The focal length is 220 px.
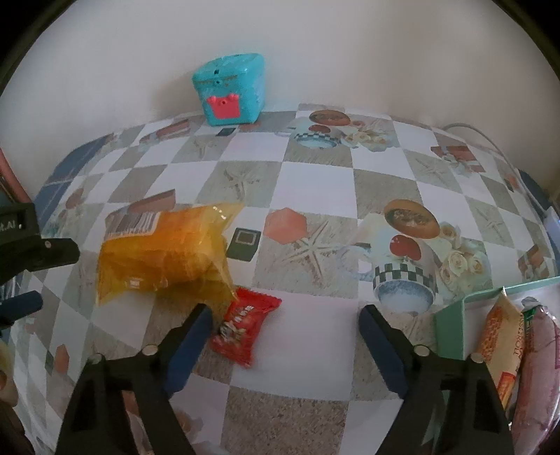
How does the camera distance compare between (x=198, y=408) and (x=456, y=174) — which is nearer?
(x=198, y=408)

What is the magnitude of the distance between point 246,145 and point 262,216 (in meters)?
0.105

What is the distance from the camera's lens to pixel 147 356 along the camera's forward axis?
0.062m

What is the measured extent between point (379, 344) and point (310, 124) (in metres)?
0.246

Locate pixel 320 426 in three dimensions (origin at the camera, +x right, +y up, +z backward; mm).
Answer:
(19, -97, -84)

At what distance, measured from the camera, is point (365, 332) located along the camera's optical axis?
0.329 ft

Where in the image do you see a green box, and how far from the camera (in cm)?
(452, 326), 8.8 cm

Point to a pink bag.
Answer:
(539,368)

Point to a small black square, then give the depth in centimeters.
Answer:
[244,243], 14.6 centimeters

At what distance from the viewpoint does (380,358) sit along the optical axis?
78 mm

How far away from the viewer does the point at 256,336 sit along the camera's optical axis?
0.357ft

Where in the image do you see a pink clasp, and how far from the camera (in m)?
[225,108], 0.219 m

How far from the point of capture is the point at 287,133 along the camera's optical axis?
0.221m

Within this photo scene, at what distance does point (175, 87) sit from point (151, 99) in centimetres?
6.0

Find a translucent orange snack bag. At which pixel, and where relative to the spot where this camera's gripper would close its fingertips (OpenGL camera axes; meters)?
(165, 252), offset (-0.062, 0.034, 0.030)

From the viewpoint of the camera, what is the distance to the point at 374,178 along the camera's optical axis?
177mm

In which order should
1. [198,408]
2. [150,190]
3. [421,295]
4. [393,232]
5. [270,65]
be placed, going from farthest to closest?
[270,65]
[150,190]
[393,232]
[421,295]
[198,408]

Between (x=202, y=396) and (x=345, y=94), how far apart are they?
0.365 metres

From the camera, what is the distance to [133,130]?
11.12 inches

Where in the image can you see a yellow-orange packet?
[501,336]

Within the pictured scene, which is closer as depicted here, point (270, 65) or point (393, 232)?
point (393, 232)

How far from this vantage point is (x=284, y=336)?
113mm

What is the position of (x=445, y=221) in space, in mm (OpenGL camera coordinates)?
(143, 23, -150)
